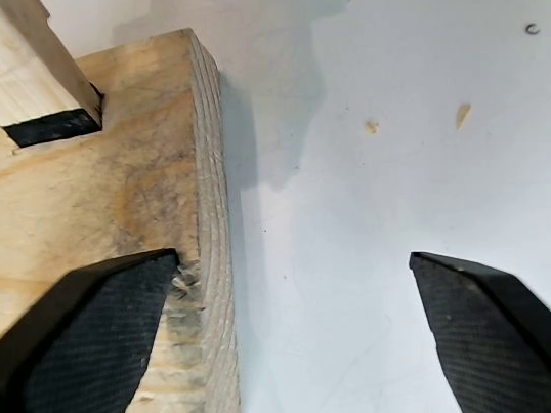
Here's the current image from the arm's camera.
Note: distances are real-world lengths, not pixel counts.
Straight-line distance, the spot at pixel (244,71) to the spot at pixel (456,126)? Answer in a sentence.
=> A straight line from the spot at pixel (244,71) to the spot at pixel (456,126) would be 0.098 m long.
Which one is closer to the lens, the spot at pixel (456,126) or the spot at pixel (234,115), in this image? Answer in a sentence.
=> Between the spot at pixel (234,115) and the spot at pixel (456,126), the nearer to the camera turns out to be the spot at pixel (456,126).
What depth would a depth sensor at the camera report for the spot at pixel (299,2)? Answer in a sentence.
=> In camera coordinates, the spot at pixel (299,2) has a depth of 0.160 m.
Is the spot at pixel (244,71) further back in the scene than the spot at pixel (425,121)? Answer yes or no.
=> Yes.
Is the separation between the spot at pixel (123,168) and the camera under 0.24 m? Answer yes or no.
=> Yes.
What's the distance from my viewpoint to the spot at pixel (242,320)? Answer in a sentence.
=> The depth of the spot at pixel (242,320) is 0.125 m.
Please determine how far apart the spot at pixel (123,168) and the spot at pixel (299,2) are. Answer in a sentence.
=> Measured point to point, the spot at pixel (123,168) and the spot at pixel (299,2) are 0.116 m apart.
